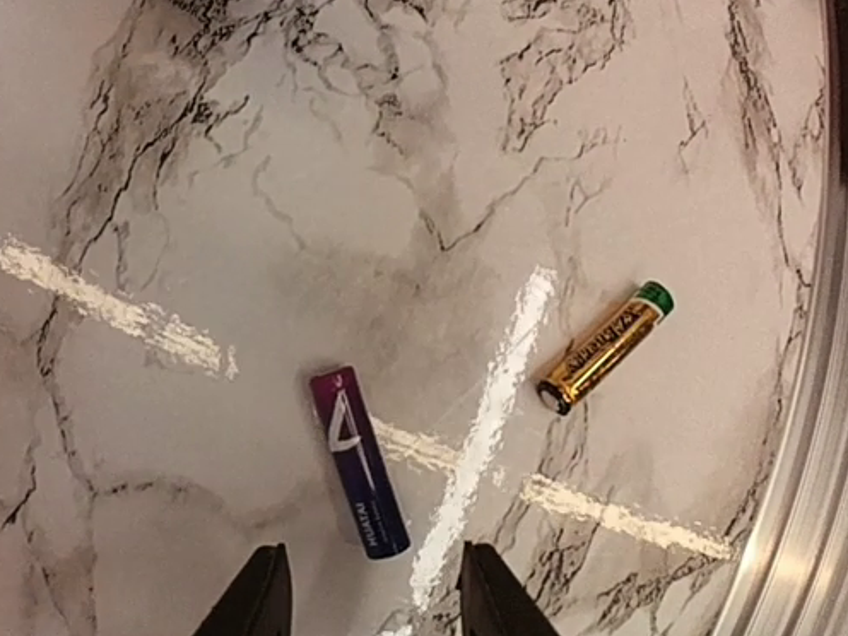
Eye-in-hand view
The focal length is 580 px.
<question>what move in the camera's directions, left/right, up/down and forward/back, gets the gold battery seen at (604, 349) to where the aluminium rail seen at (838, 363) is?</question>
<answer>right 10.7cm, down 1.3cm and forward 2.4cm</answer>
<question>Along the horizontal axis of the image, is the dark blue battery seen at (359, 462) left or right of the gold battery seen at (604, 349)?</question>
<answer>left</answer>
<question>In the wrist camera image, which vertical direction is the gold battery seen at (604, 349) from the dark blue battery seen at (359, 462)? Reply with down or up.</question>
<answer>up</answer>
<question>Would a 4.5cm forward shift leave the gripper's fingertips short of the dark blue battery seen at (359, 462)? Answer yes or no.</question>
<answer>no</answer>
